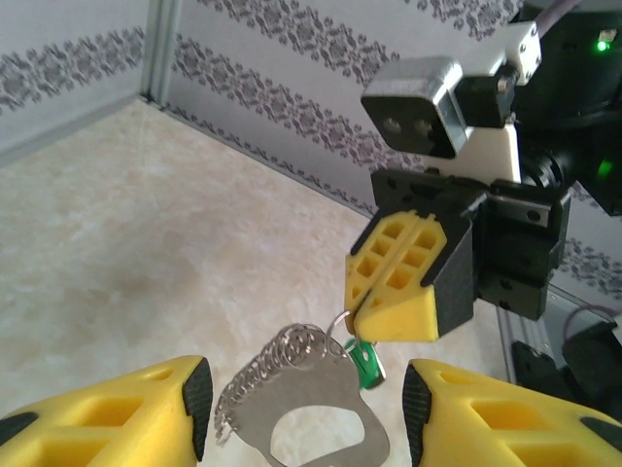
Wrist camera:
With a tolerance of 3 cm, is the gripper pointed at the green key near 366,366? Return a boolean.
False
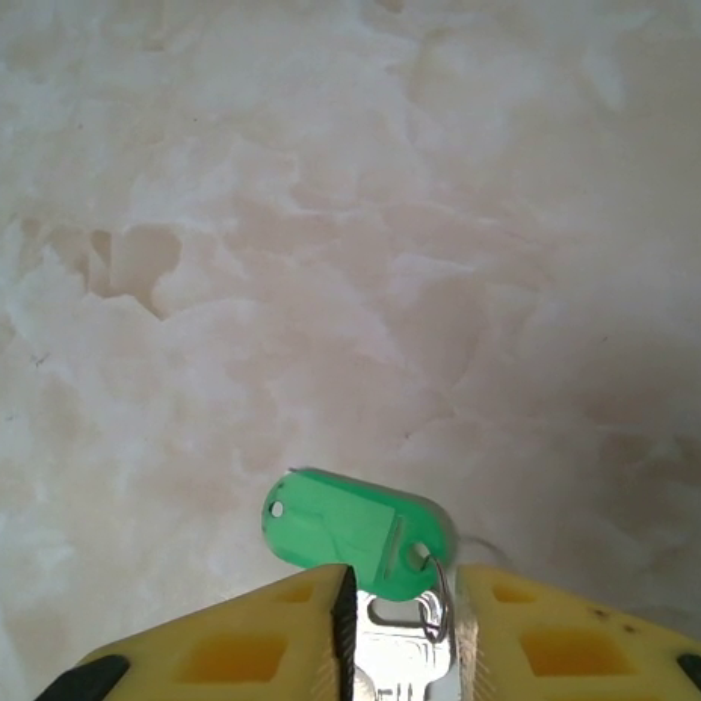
With a tolerance of 1 cm, is the gripper pointed at the key near 358,529? Return a boolean.
False
